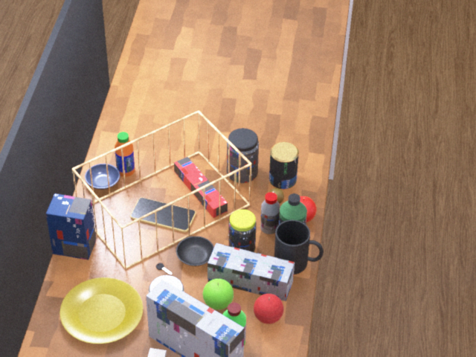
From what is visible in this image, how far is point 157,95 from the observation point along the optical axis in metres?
3.135

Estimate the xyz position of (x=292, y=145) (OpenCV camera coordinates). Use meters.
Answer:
(0.143, -0.086, 2.842)

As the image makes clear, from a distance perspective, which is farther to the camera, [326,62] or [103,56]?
[103,56]

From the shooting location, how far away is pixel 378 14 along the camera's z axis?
4.797 m

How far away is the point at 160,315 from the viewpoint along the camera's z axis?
245.0 cm

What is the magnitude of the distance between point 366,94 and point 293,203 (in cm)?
185.9

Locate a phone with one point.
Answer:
(163, 214)

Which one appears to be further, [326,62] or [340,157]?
[340,157]

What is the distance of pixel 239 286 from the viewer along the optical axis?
103.84 inches

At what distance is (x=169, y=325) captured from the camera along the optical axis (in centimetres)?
245.2

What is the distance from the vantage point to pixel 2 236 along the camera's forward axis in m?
2.846

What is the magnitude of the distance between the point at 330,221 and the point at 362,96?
2.309 ft

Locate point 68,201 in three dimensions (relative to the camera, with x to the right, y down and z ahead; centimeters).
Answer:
(-41.0, 5.7, 263.4)

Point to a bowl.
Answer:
[102, 176]

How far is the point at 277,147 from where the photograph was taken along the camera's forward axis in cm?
283.5

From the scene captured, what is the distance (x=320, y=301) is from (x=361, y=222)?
0.397 m

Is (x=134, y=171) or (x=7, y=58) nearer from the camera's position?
(x=134, y=171)

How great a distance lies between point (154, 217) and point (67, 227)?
0.259 metres

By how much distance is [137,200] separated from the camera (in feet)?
9.310
